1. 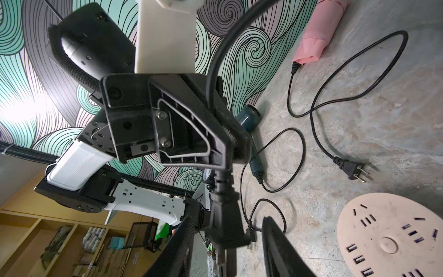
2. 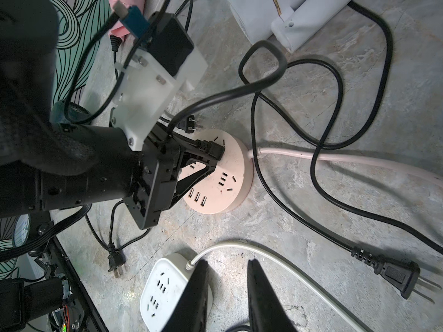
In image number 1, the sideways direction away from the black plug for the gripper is left.
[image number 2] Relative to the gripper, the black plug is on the right.
